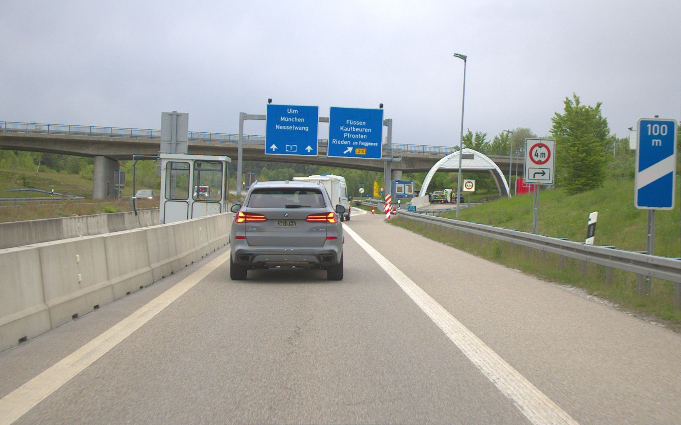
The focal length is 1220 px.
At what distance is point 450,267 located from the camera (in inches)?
1000

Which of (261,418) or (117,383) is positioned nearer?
(261,418)

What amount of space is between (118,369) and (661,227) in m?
25.1

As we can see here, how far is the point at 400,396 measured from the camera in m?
9.21

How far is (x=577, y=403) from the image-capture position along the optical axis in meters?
9.00

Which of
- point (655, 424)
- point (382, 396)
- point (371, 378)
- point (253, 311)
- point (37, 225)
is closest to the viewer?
point (655, 424)

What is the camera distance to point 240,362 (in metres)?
11.0

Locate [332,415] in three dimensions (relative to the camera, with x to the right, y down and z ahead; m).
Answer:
(-0.04, 1.42, 8.33)

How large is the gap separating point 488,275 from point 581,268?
1944 millimetres

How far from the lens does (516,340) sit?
507 inches

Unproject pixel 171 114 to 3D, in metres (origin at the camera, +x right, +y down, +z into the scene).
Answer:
(-8.78, -4.93, 63.96)

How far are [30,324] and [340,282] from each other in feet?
29.5

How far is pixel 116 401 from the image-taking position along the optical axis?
29.1 feet

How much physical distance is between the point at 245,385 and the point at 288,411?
126cm

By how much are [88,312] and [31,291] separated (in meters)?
2.22

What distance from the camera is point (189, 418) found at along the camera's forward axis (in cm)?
826

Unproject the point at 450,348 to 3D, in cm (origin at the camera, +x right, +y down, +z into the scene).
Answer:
(112, 140, 1216)

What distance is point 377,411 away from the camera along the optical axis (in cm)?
854

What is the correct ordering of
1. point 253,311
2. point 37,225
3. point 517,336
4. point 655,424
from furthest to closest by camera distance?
point 37,225 > point 253,311 > point 517,336 > point 655,424

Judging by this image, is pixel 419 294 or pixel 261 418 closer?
pixel 261 418

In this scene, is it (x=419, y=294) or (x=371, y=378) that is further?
(x=419, y=294)

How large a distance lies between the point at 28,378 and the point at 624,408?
4.72 meters

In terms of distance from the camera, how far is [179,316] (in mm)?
14856
